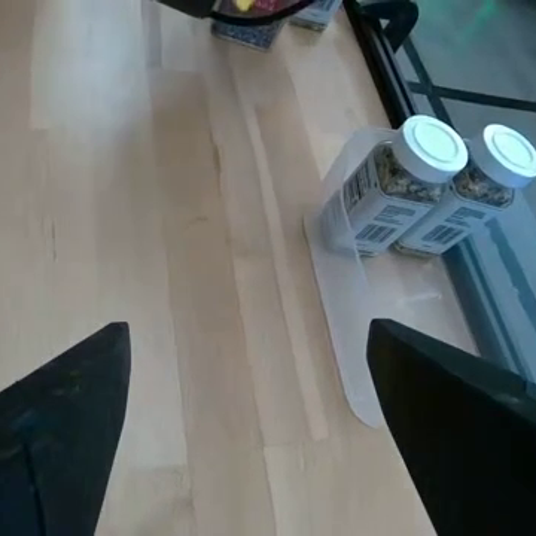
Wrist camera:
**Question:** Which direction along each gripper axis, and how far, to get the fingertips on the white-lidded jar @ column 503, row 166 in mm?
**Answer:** 180 millimetres right / 11 millimetres up / 212 millimetres forward.

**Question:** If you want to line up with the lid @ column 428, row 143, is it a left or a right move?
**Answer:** Right.

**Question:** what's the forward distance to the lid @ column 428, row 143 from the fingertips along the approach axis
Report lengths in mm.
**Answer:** 201 millimetres.

